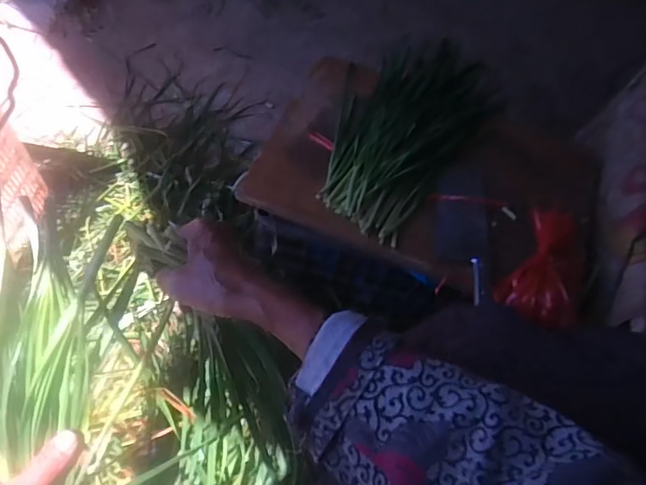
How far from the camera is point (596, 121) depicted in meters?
0.987

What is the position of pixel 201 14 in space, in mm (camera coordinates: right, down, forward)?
(-352, -659, 1362)

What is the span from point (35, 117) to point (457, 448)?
3.948ft

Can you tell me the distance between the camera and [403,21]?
1.561m

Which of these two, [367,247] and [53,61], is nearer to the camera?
[367,247]

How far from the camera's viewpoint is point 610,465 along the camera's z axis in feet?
0.914

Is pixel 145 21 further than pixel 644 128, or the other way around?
pixel 145 21

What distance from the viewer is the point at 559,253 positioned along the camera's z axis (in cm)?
69.2

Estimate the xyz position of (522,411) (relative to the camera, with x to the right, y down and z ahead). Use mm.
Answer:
(130, 110, 307)

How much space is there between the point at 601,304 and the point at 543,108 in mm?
1083

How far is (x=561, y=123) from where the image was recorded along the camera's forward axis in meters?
1.509

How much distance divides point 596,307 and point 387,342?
18.09 inches

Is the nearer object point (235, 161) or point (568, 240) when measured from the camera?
point (568, 240)

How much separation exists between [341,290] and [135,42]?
94.8 centimetres

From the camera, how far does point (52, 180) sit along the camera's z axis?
101.5cm

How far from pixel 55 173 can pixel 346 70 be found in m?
0.672

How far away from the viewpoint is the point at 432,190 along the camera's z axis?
719mm

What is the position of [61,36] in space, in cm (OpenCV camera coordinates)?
(-70.2, -55.3, 126.7)

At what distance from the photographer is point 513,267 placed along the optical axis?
0.661 metres

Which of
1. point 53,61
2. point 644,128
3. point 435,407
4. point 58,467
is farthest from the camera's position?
point 53,61

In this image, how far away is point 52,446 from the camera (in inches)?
14.30

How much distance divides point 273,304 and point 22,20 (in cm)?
137.0

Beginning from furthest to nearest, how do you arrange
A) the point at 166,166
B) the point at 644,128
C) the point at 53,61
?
the point at 53,61, the point at 166,166, the point at 644,128
